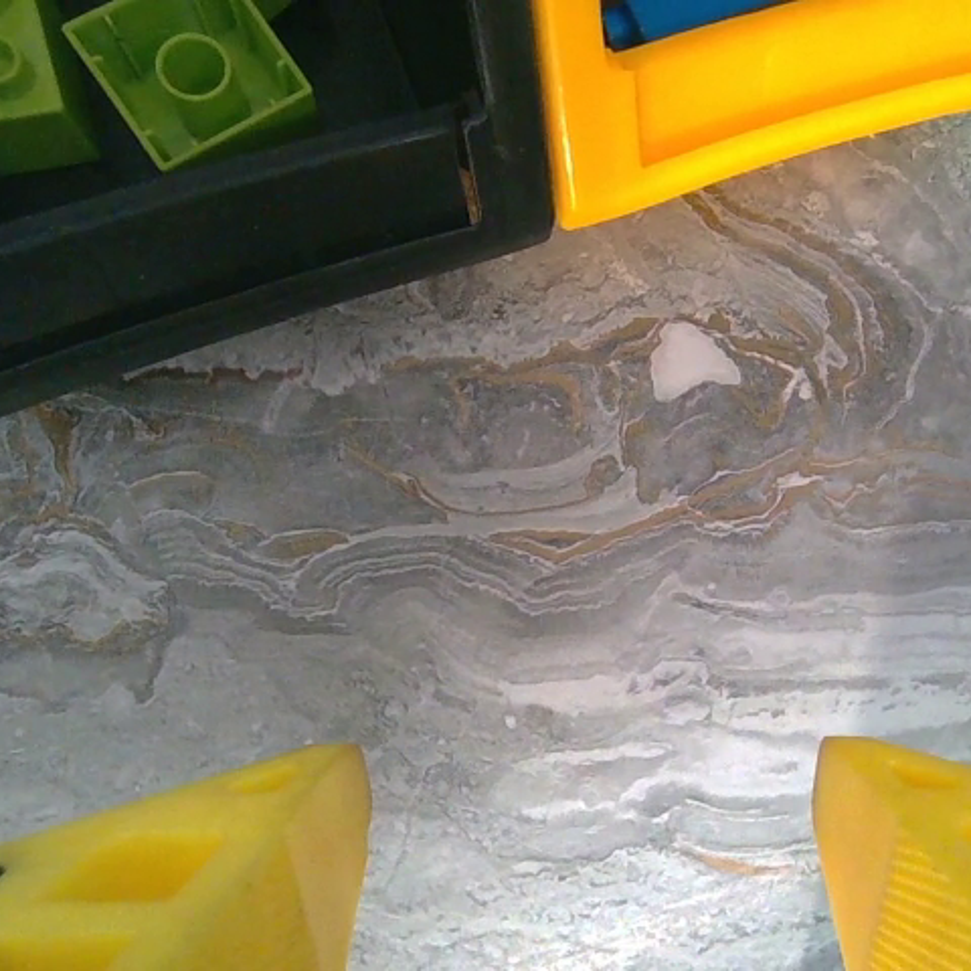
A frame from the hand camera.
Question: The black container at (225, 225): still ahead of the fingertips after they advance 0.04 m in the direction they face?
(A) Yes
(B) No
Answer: (A)

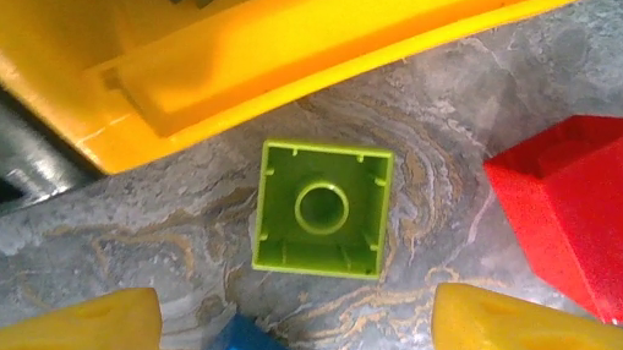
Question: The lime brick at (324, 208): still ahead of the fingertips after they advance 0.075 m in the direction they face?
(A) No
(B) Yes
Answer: (A)

